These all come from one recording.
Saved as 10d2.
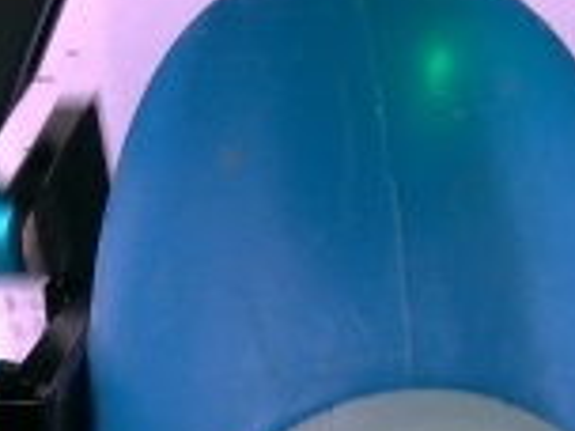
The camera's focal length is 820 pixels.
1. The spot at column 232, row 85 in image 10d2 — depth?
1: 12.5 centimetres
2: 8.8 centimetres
2
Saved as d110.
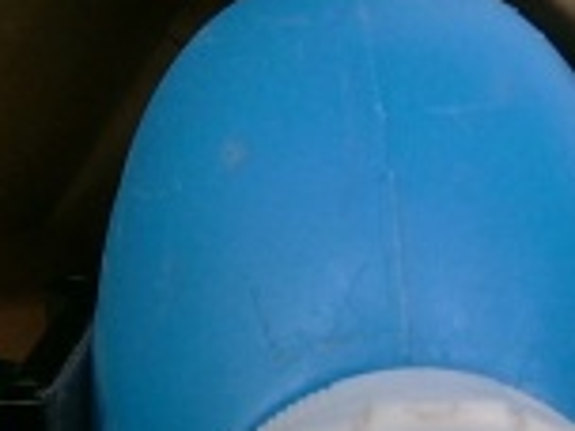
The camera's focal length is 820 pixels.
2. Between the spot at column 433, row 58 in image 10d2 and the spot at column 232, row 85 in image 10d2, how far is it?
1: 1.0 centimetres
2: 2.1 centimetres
2
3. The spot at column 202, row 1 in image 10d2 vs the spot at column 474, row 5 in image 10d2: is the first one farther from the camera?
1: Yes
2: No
1
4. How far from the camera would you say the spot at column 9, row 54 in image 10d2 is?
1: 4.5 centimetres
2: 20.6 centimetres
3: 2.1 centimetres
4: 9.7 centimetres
4
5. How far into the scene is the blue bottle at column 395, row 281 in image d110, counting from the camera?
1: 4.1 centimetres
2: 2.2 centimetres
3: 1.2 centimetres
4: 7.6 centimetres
4
